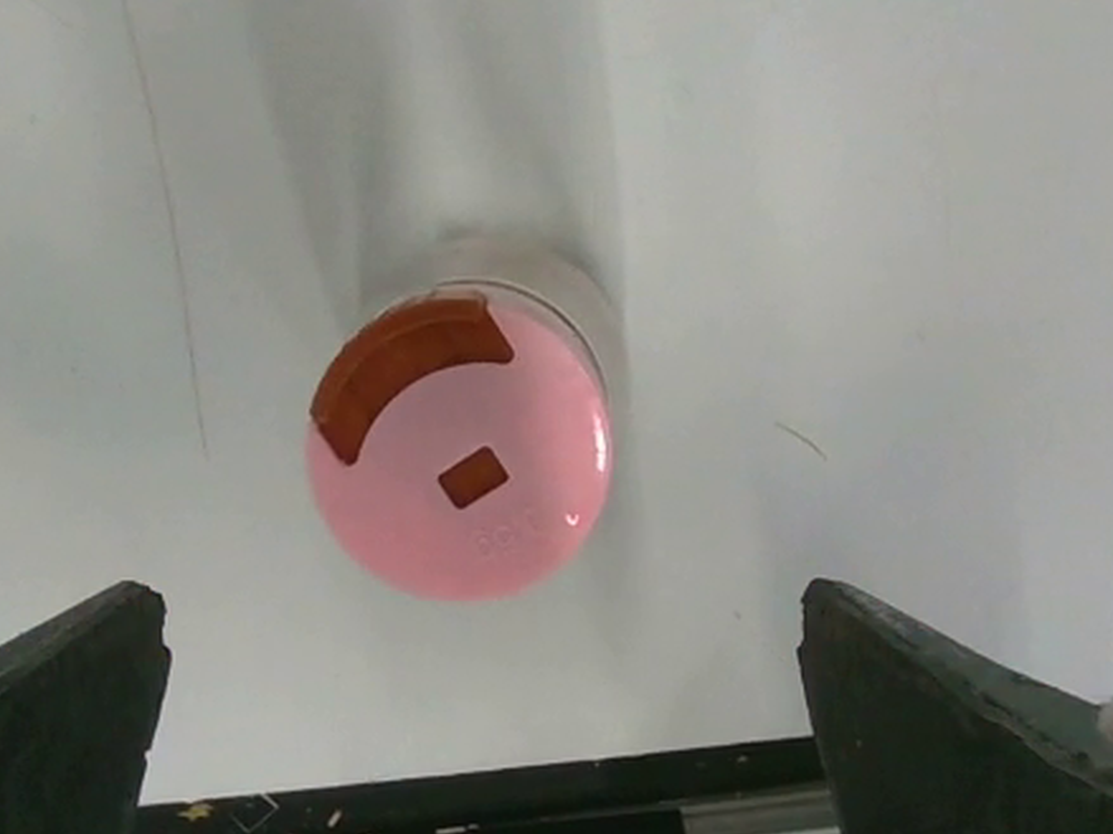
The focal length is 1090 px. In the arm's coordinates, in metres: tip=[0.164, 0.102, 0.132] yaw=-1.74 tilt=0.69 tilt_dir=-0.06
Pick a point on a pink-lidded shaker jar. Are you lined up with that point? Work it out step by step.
Pink-lidded shaker jar: pixel (462, 449)
Going straight down, the gripper lands at: (493, 571)
Error right in the picture: about -0.004 m
Error up in the picture: about 0.020 m
Picture right, in the arm's axes = (cos(yaw), sin(yaw)) = (cos(-1.74), sin(-1.74)) = (-0.168, -0.986)
Picture up, in the arm's axes = (-sin(yaw), cos(yaw)) = (0.986, -0.168)
Move = error right * picture right + error up * picture up = -0.004 * (-0.168, -0.986) + 0.020 * (0.986, -0.168) = (0.020, 0.001) m
Goal = tip + move = (0.164, 0.102) + (0.020, 0.001) = (0.184, 0.103) m
Distance to move = sqrt(0.020^2 + 0.001^2) = 0.02002 m
Lined up (within 0.02 m)? 0.02002 >= 0.02, so no
